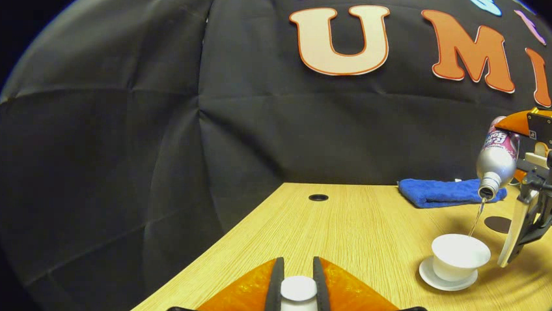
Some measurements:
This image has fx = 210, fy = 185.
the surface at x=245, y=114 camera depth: 678 mm.
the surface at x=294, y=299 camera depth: 84 mm.
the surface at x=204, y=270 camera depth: 244 mm.
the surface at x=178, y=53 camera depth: 527 mm.
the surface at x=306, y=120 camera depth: 652 mm.
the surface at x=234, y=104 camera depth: 672 mm.
